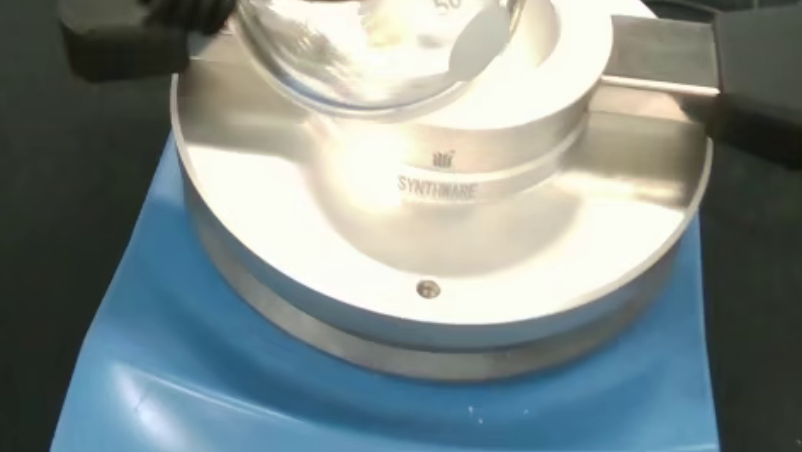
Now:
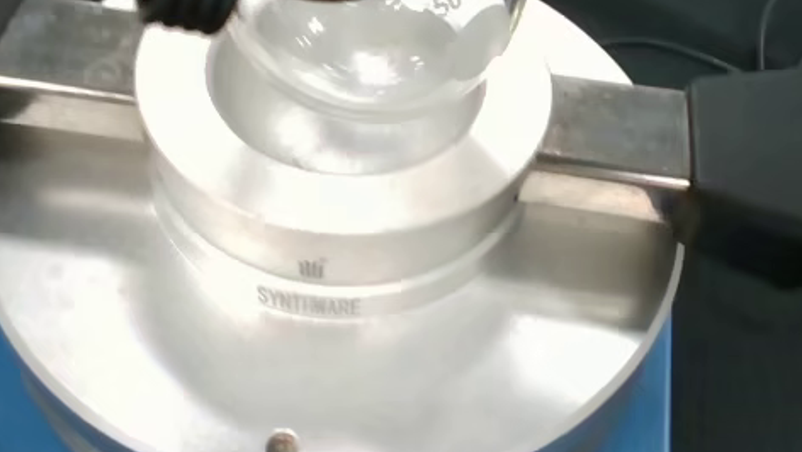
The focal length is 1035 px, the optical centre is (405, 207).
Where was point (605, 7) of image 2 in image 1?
out of view
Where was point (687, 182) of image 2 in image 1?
[716, 90]
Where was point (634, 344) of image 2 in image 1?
[680, 214]
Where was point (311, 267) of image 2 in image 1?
[442, 158]
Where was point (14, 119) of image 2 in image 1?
[201, 56]
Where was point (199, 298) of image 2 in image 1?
[352, 187]
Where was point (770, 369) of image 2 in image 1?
[773, 266]
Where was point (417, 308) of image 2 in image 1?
[515, 192]
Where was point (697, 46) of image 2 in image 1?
[702, 6]
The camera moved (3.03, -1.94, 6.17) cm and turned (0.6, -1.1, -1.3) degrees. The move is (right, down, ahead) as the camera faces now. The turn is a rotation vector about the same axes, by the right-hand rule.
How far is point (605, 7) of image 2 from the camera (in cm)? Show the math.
Match in image 1: out of view, so can't triangulate
Depth ~ 39.4 cm
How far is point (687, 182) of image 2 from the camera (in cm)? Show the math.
Match in image 1: (716, 90)
Lens distortion: small
With the camera's turn undone = (716, 90) rotated by (-0.6, 1.1, 1.3) degrees = (740, 108)
Shift in y = 108 - 182 = -74 px
Pixels from centre = 108 - 207 = -99 px
Depth = (focal length * move down - pixels from centre * move ahead) / shift = (1035 * (-1.94) - (-99) * 6.17) / (-74) = (-2007.9 - (-610.83)) / (-74) = -1397.07 / (-74) = 18.9 cm
